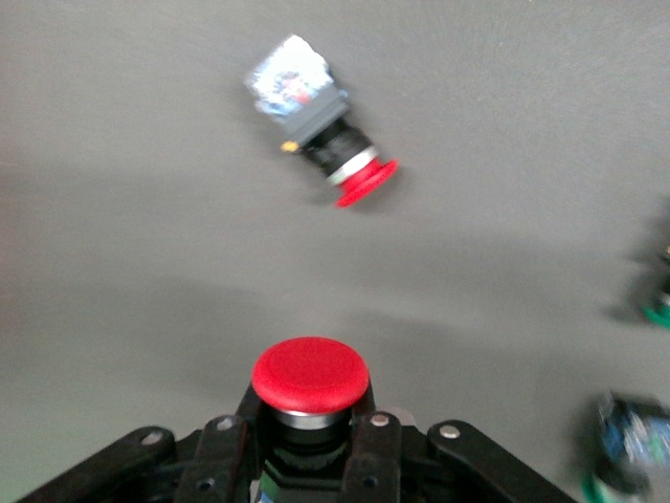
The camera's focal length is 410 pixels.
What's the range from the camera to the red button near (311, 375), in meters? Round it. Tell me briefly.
The red button near (311, 375) sits 0.13 meters from the camera.
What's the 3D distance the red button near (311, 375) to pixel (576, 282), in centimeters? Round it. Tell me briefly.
The 3D distance between the red button near (311, 375) and pixel (576, 282) comes to 19 centimeters.
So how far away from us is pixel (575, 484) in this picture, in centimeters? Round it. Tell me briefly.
From where the picture was taken, pixel (575, 484) is about 29 centimeters away.
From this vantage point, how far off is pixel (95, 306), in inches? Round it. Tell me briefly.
Pixel (95, 306) lies at roughly 10 inches from the camera.
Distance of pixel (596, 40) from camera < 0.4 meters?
yes
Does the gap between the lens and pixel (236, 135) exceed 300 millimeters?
no
